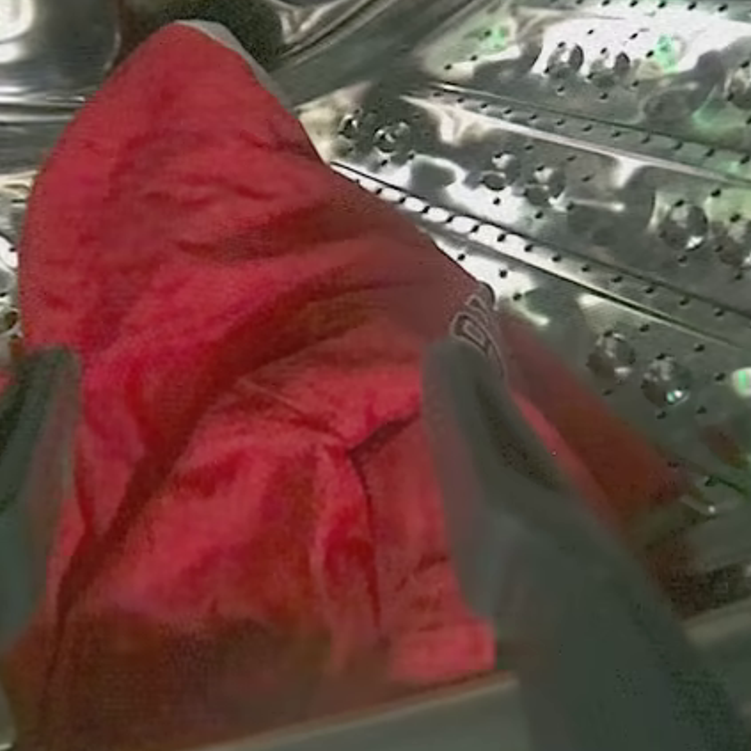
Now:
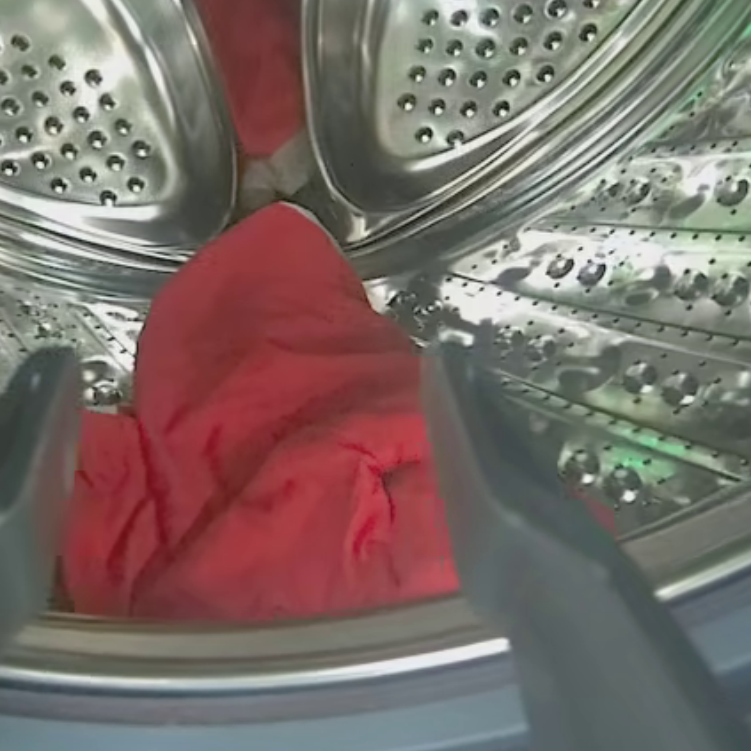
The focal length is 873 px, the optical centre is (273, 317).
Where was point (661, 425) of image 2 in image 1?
[717, 296]
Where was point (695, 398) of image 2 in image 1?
out of view
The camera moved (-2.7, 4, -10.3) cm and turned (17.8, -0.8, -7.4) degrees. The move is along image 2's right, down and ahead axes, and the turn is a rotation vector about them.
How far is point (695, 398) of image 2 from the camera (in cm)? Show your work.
Match in image 1: out of view, so can't triangulate
Depth by eye ≈ 30.9 cm
